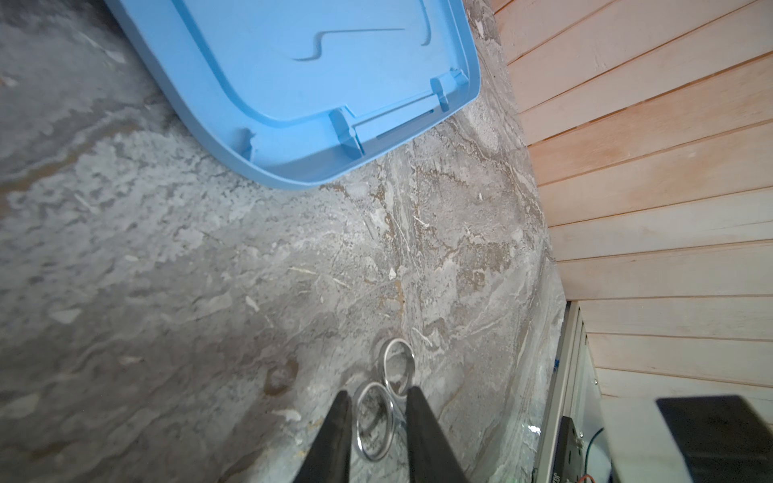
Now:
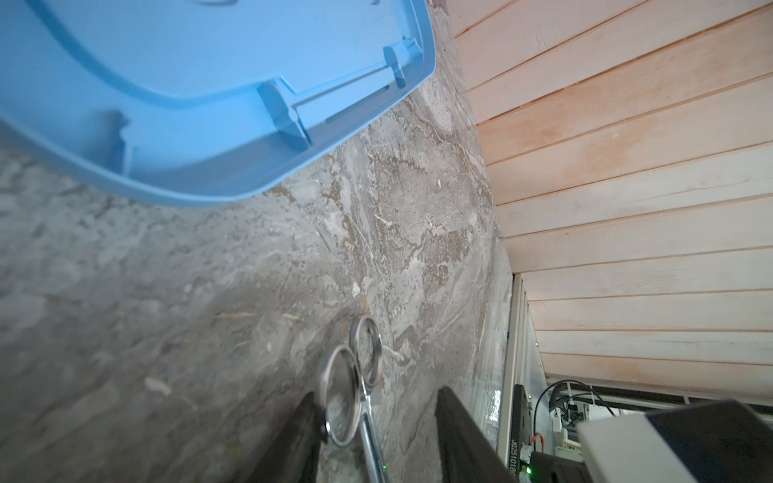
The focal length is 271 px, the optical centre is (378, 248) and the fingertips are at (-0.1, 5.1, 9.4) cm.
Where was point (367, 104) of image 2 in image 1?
[413, 124]
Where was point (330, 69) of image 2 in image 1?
[383, 98]
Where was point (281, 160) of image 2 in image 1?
[341, 164]
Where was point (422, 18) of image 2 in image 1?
[469, 52]
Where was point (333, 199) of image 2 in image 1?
[379, 198]
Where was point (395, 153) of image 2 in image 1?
[436, 166]
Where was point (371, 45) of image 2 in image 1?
[420, 77]
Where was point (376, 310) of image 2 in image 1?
[409, 295]
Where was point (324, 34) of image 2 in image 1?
[381, 72]
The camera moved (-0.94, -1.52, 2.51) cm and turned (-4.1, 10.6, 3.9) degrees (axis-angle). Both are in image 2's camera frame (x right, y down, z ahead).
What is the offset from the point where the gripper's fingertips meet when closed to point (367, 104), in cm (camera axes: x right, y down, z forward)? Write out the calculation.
Match in image 1: (413, 124)
Lens distortion: small
With the camera's turn undone = (413, 124) rotated by (4.1, -10.6, -3.9) degrees = (354, 100)
Parallax in x = 354 - 367 = -13 px
Pixels from centre = 354 - 378 = -24 px
Depth = (focal length · move right - pixels from centre · move ahead) / parallax = (271 · (-0.94) - (-24) · 2.51) / (-13) = (-254.74 - (-60.24)) / (-13) = -194.5 / (-13) = 15.0 cm
Right of the camera ≈ -0.6 cm
Down from the camera ≈ -7.5 cm
From the fingertips = (right, down, depth) - fingertips = (-0.6, -7.5, 15.0) - (-0.1, 5.1, 9.4) = (-0.5, -12.6, 5.6) cm
Would the fingertips close on that exact spot? no
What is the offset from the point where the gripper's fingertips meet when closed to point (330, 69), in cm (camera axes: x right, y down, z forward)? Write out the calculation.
Match in image 1: (383, 98)
Lens distortion: small, but non-square pixels can throw off triangulation
Depth ≈ 12.2 cm
Right of the camera ≈ -2.2 cm
Down from the camera ≈ -7.6 cm
From the fingertips = (right, down, depth) - fingertips = (-2.2, -7.6, 12.2) - (-0.1, 5.1, 9.4) = (-2.1, -12.7, 2.8) cm
Would the fingertips close on that exact spot? no
